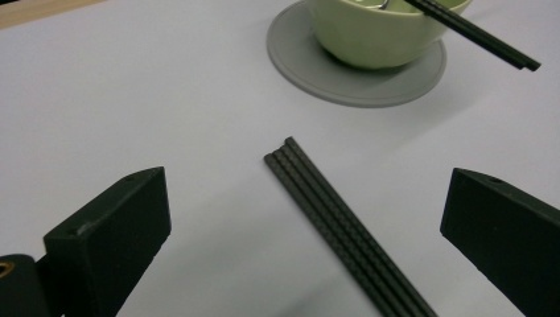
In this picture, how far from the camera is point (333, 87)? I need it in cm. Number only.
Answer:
22.6
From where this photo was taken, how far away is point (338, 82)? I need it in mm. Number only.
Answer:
229
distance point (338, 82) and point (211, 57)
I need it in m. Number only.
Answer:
0.112
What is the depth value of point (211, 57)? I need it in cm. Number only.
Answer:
25.1
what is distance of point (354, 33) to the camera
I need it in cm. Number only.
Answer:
19.3
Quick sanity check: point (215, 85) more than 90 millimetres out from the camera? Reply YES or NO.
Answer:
YES
